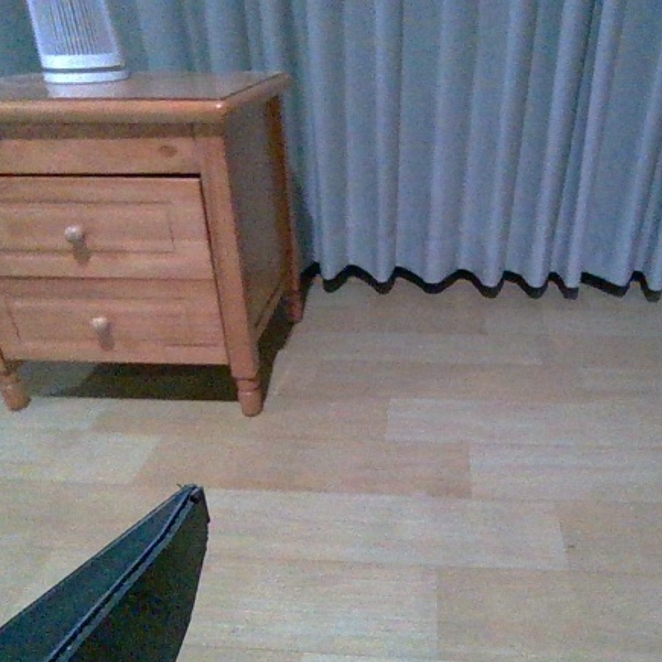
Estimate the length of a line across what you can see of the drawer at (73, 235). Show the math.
Physical size ≈ 13.4 cm
Endpoints: (73, 178), (73, 276)
Apparent size = 276 - 178 = 98 px
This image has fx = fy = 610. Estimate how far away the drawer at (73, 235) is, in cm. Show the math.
Depth = focal length × physical size / apparent size = 610 × 13.4 / 98 = 83.4 cm
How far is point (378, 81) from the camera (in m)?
1.103
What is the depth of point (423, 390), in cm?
111.3
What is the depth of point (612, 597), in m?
0.735
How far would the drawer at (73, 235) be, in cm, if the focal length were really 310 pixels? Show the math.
Depth = focal length × physical size / apparent size = 310 × 13.4 / 98 = 42.4 cm
